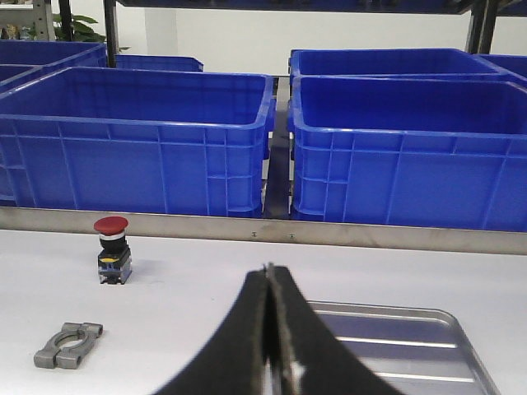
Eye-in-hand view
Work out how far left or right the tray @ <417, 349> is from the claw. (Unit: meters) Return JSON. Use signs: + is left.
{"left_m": -0.149}
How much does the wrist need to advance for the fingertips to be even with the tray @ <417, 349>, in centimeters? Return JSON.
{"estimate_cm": 22.2}
